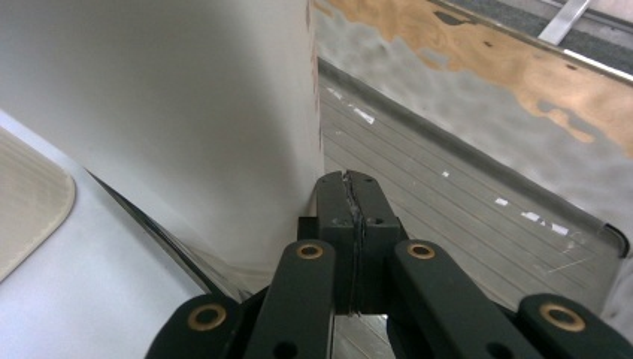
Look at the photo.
Relative to the camera, the spot at pixel (502, 77) sits at a depth of 152 mm.
Relative to the camera, the spot at pixel (547, 130) sits at a depth of 156 mm.
Relative to the camera, the spot at pixel (381, 97) sits at a depth of 215 mm.
Relative to the camera, the spot at pixel (462, 84) sits at a depth of 170 mm.
Relative to the camera, the spot at pixel (588, 272) sits at a depth of 159 mm.
Relative to the camera, the spot at pixel (150, 237) sits at a depth of 179 mm.
